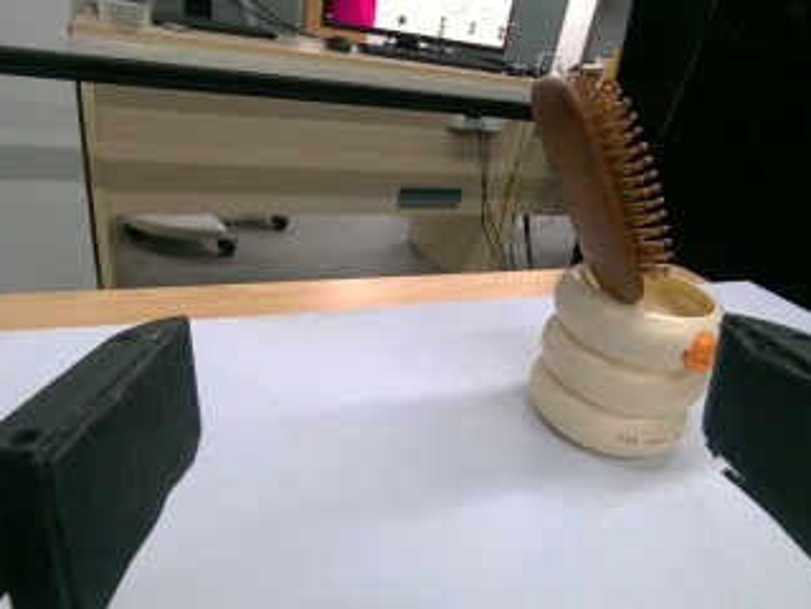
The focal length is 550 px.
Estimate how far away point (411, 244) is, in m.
2.294
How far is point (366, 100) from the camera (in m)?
1.106
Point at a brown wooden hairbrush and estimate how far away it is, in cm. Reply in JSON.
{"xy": [601, 166], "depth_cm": 26.3}
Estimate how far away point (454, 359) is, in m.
0.417
